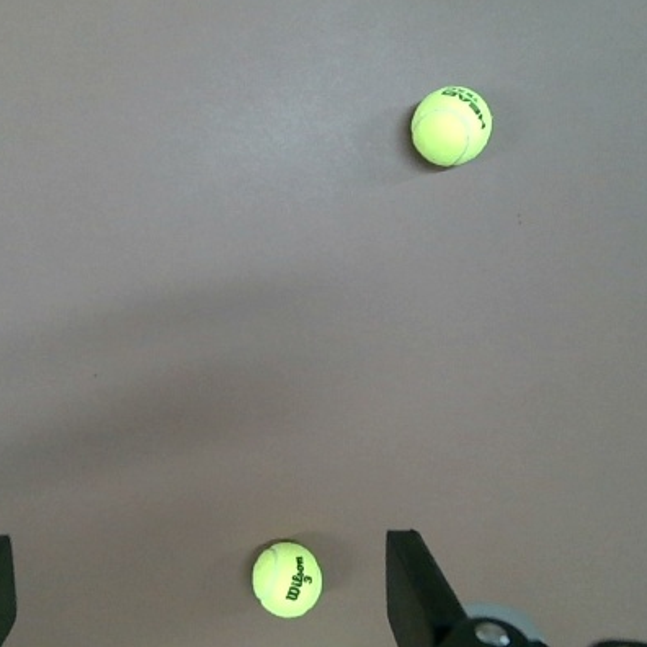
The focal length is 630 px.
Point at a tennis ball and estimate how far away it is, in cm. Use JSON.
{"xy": [451, 124], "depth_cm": 52.6}
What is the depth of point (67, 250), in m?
0.602
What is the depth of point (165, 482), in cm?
64.2
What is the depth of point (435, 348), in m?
0.617
